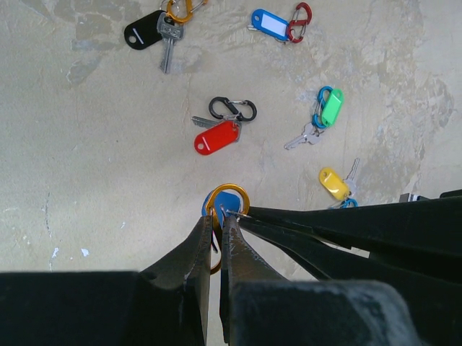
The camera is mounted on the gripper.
Prompt: Which side of the black carabiner at pixel [228, 104], left or right in the image, would need padding to protect it from a sideways knock against the green key at pixel [333, 107]?
Response: right

Prompt: If the image were mistakenly rotated 180 degrees, which side of centre would the yellow key at pixel [329, 178] land on, left or right?
Response: left

Prompt: Were the red key at pixel [221, 135] and the green key at pixel [333, 107] swapped, would the camera then see the green key at pixel [333, 107] to the left or right of the red key at pixel [221, 135]?
Response: left

Prompt: Imagine arms parked at each side of the frame. Which arm, right or left, would need to stretch more to reach the yellow key at pixel [329, 178]?
Response: left

